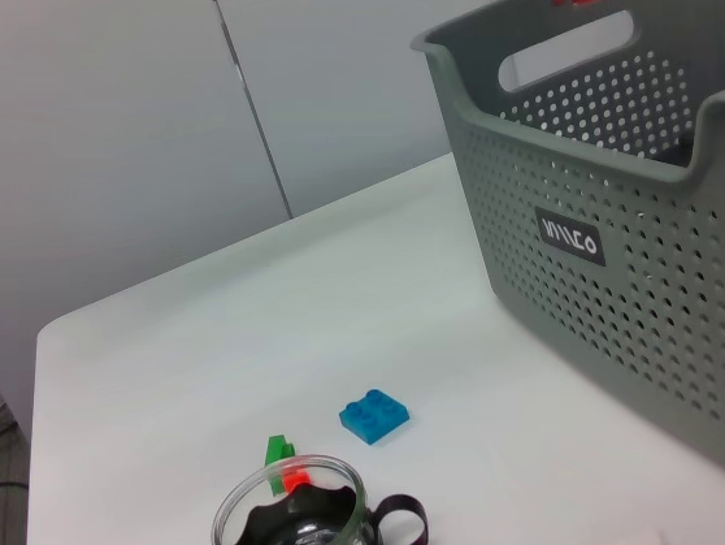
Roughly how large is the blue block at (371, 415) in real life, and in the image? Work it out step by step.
True span ≈ 3.4 cm
Edge pixels: (349, 431), (395, 400)
Span in the image = √((395 - 349)² + (431 - 400)²) = 55 px
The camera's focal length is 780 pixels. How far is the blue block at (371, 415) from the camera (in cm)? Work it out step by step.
Distance = focal length · true span / span in the image = 780 · 3.4 / 55 = 48.2 cm
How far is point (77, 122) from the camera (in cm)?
84.3
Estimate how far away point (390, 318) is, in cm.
61.3
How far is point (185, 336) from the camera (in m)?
0.701
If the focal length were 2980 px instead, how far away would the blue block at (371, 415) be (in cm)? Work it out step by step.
Distance = focal length · true span / span in the image = 2980 · 3.4 / 55 = 184.2 cm
